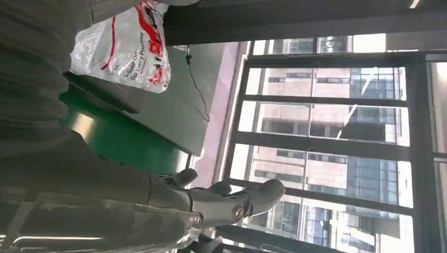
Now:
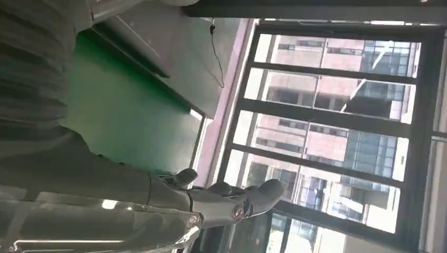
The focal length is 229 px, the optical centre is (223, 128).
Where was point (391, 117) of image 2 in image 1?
[387, 140]
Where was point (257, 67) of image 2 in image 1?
[249, 99]
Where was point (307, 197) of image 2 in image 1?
[313, 230]
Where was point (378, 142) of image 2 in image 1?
[378, 166]
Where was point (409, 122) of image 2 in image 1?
[407, 144]
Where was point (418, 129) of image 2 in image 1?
[417, 151]
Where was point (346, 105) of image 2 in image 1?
[341, 131]
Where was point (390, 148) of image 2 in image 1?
[392, 172]
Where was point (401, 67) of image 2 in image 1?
[388, 92]
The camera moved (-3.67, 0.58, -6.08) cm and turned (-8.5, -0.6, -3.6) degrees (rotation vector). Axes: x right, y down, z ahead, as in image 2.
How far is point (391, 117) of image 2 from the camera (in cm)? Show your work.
Same point in image 1: (387, 140)
Lens distortion: small
Without the rotation = (387, 140) rotated by (8.5, 0.6, 3.6) degrees = (391, 116)
Shift in y = 116 − 117 = -1 px, too small to triangulate
Depth ≈ 272.4 cm
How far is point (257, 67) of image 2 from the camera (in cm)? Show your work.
Same point in image 1: (249, 99)
Lens distortion: small
Without the rotation = (249, 99) rotated by (8.5, 0.6, 3.6) degrees = (255, 65)
Shift in x = 255 − 257 = -2 px, too small to triangulate
Depth ≈ 351.5 cm
